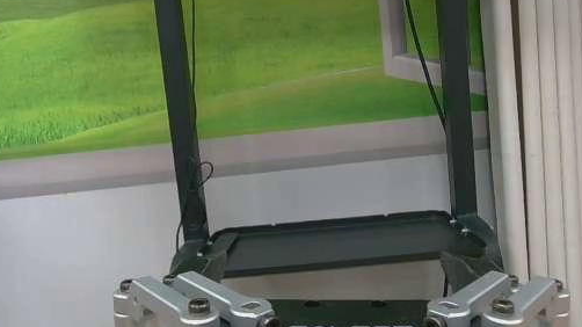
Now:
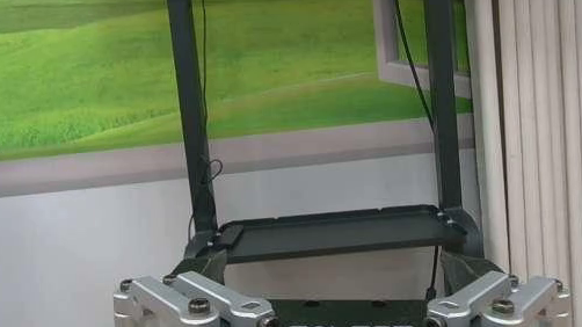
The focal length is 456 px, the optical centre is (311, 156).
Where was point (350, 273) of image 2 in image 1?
[354, 284]
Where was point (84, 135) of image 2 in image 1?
[64, 135]
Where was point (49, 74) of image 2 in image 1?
[27, 69]
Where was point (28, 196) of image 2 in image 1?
[5, 201]
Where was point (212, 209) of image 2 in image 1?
[203, 216]
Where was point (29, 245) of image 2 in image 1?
[6, 254]
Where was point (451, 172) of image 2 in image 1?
[465, 175]
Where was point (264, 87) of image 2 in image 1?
[261, 83]
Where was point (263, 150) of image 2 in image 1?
[259, 151]
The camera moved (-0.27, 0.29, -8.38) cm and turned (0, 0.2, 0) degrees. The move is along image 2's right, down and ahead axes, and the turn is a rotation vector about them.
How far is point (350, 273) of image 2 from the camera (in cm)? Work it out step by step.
Same point in image 1: (354, 284)
Lens distortion: small
Corrected for the turn = (354, 284) rotated by (0, -0.2, 0) degrees = (352, 284)
Shift in y = 284 - 273 = 11 px
Pixels from centre = 284 - 156 = 128 px
Depth = (focal length * move down - pixels from centre * move ahead) / shift = (456 * 0.29 - 128 * (-8.38)) / 11 = (132.24 - (-1072.64)) / 11 = 1204.88 / 11 = 109.5 cm
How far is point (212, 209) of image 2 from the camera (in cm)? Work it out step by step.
Same point in image 1: (203, 216)
Lens distortion: small
Corrected for the turn = (203, 216) rotated by (0, -0.2, 0) degrees = (201, 216)
Shift in x = 201 - 212 = -11 px
Pixels from centre = 201 - 311 = -110 px
Depth = (focal length * move right - pixels from centre * move ahead) / shift = (456 * (-0.27) - (-110) * (-8.38)) / (-11) = (-123.12 - 921.8) / (-11) = -1044.92 / (-11) = 95.0 cm
